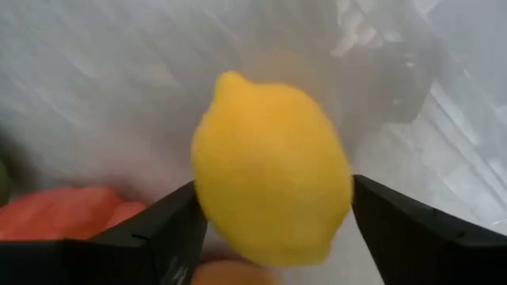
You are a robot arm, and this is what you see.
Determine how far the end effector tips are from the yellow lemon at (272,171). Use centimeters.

2.5

